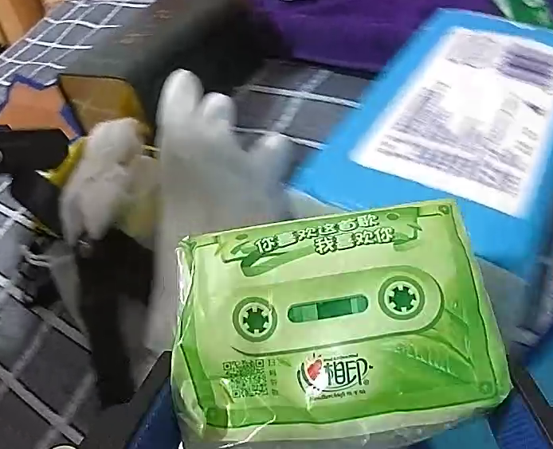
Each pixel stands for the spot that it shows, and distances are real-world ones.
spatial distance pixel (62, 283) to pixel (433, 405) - 0.189 m
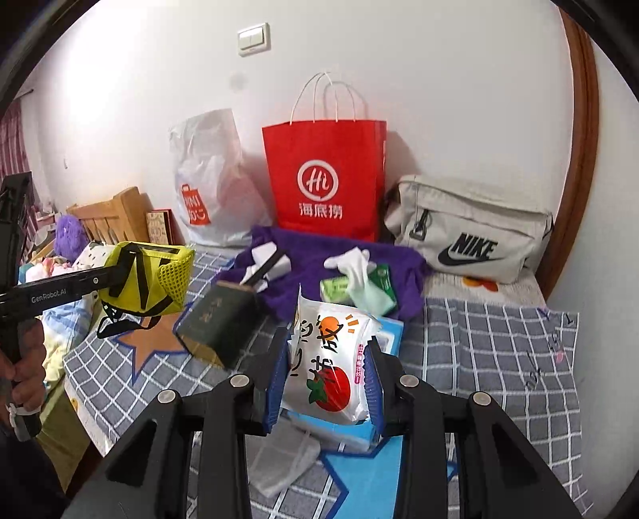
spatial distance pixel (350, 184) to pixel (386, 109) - 0.202 m
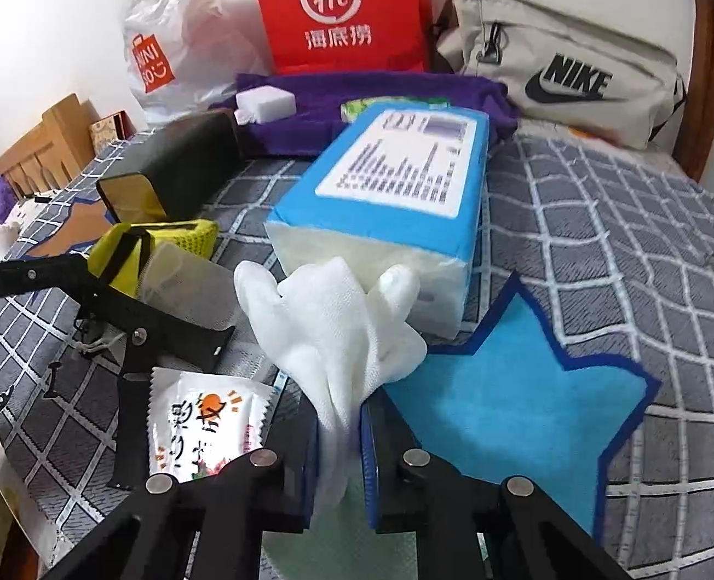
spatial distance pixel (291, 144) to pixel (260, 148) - 0.036 m
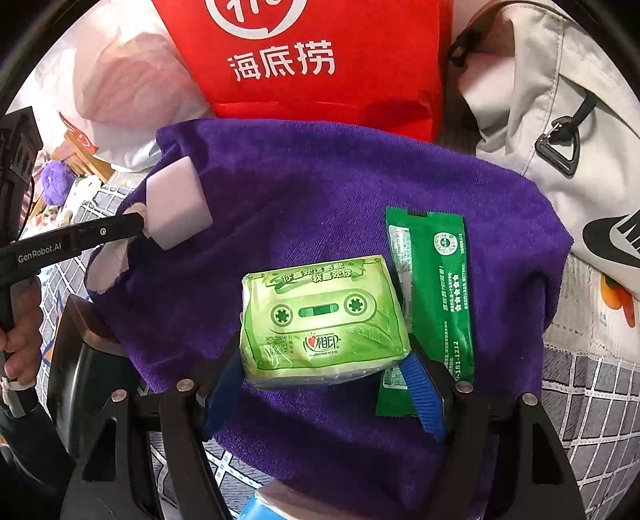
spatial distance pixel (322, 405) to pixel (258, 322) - 0.058 m
